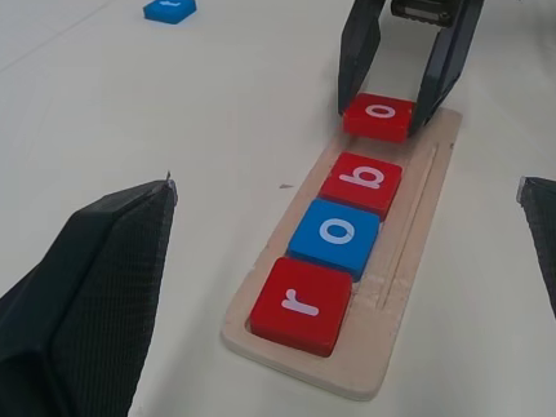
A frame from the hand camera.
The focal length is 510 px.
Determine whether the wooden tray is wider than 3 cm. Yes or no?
Yes.
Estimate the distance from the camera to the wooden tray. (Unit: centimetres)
About 19.6 cm.
